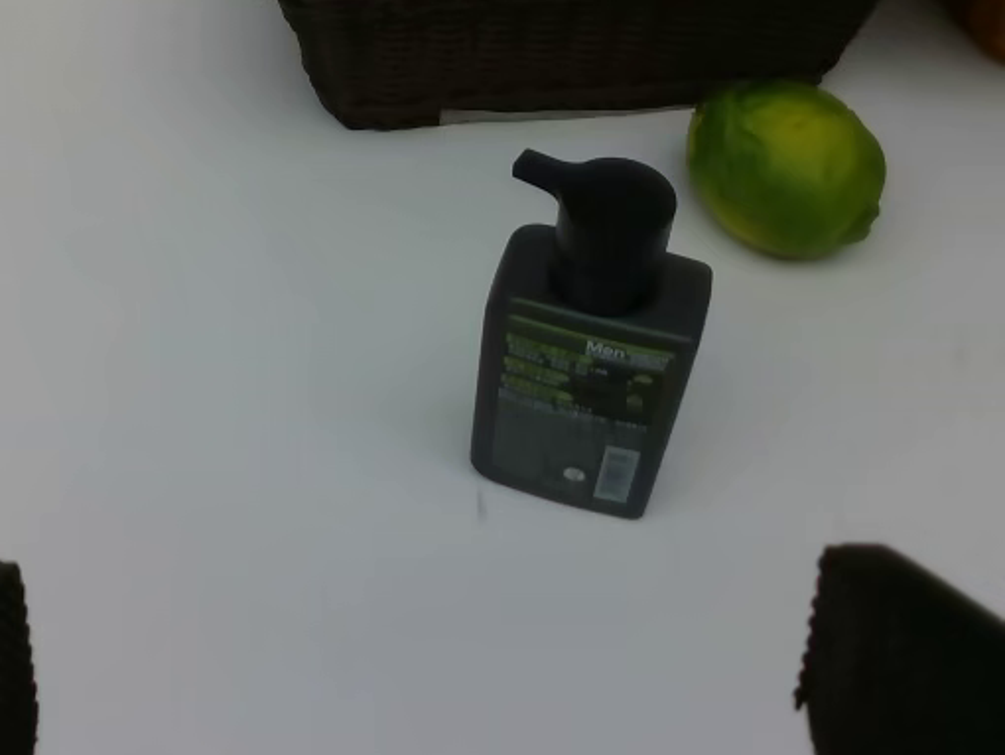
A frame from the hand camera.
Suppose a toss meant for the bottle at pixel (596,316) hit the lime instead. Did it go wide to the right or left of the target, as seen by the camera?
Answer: Right.
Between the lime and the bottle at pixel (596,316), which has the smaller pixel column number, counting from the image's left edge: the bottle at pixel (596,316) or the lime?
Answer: The bottle.
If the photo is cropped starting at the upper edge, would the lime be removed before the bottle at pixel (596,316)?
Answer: Yes.
